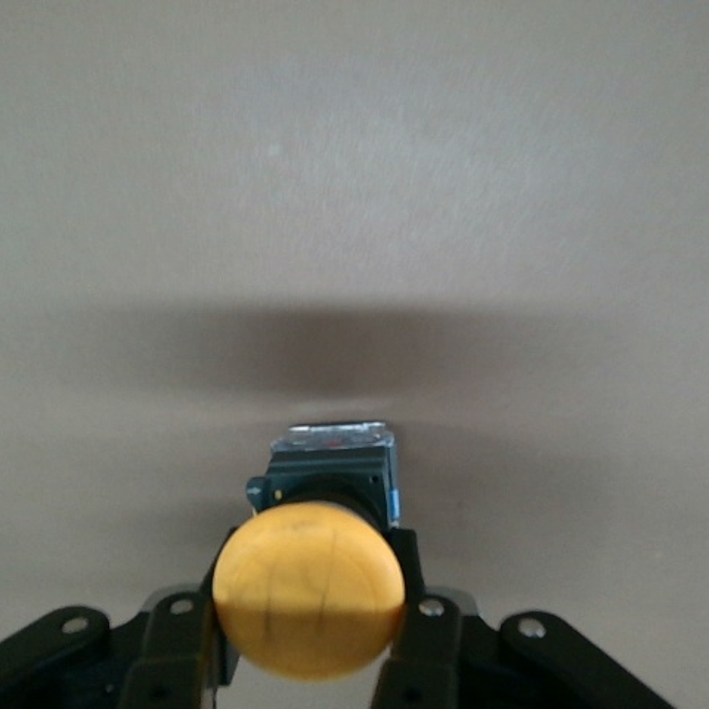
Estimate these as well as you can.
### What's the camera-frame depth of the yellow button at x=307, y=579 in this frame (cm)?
Estimated at 10.9 cm.

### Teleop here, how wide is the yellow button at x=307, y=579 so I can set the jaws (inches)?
About 1.5 in across.

